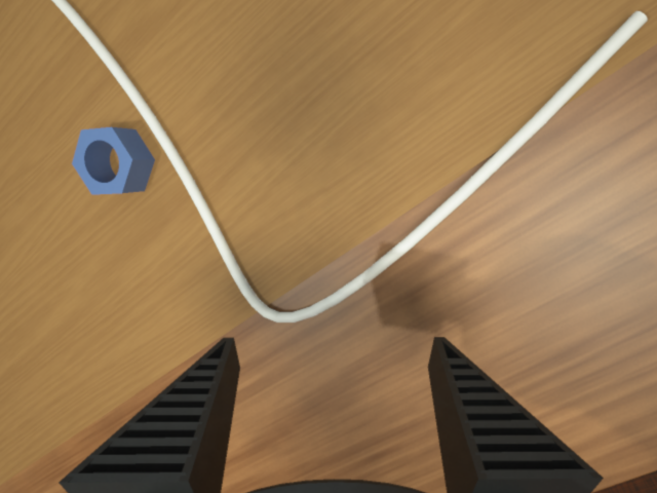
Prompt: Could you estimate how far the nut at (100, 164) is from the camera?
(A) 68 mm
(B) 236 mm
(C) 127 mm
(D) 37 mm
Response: B

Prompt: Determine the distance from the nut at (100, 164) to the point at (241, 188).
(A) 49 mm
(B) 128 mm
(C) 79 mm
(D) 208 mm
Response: C

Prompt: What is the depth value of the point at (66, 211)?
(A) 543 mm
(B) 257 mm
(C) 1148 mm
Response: B

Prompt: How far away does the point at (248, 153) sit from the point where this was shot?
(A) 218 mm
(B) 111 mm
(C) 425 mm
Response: A

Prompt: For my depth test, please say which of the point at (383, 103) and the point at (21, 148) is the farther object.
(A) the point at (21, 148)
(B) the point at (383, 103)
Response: A

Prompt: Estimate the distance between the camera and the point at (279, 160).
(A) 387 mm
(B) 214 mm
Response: B

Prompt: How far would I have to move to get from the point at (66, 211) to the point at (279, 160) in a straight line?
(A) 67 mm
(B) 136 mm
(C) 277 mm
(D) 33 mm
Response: B

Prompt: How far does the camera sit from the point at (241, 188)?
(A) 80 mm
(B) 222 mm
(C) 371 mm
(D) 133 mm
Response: B

